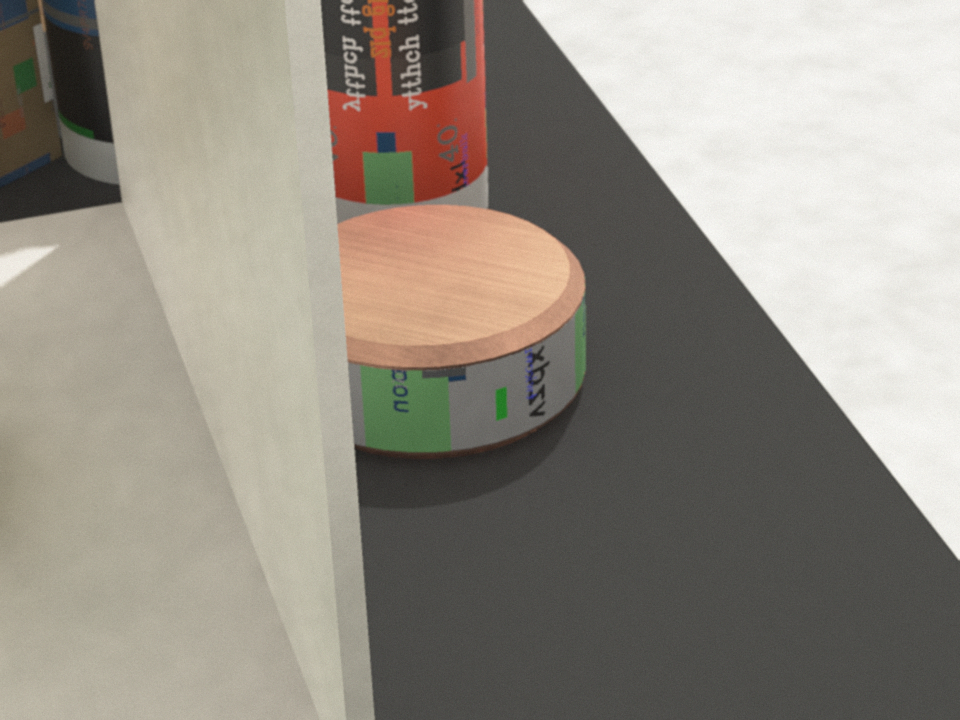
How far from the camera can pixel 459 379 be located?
1.710ft

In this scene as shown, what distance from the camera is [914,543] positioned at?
501mm

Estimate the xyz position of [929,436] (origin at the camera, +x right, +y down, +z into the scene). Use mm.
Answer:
(365, 62, 1662)

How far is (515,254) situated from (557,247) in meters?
0.012

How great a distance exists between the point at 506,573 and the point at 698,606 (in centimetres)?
4.7

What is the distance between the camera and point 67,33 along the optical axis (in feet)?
2.159

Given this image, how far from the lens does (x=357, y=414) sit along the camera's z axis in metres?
0.531

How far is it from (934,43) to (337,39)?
1838 mm

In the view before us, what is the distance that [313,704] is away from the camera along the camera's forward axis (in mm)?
449

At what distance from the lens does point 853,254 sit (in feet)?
6.306

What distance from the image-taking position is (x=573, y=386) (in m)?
0.550

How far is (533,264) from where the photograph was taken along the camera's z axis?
1.816 ft

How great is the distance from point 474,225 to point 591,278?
57mm

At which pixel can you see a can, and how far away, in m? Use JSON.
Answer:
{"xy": [457, 329], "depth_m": 0.526}

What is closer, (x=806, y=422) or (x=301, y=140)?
(x=301, y=140)

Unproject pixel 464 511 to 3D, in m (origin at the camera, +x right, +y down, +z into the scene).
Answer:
(-0.004, 0.038, 0.518)

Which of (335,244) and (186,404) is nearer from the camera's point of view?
(335,244)

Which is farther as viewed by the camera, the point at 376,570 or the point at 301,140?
the point at 376,570
